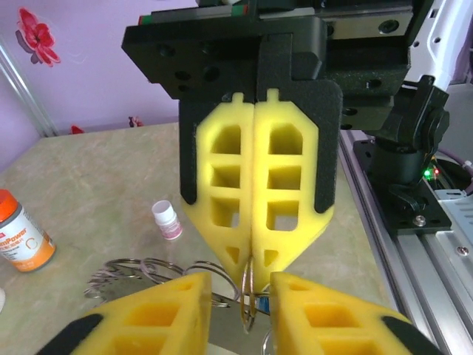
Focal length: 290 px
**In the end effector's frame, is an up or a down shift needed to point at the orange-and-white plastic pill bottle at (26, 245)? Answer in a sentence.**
For pointing at the orange-and-white plastic pill bottle at (26, 245), the required vertical shift in the end effector's frame is down.

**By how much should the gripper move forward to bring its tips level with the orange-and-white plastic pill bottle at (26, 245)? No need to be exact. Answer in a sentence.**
The fingertips would draw level with the orange-and-white plastic pill bottle at (26, 245) after a forward move of 21cm.

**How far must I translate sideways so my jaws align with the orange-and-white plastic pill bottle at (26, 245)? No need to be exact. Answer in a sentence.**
The lateral shift required before the jaws line up with the orange-and-white plastic pill bottle at (26, 245) is 27cm left.

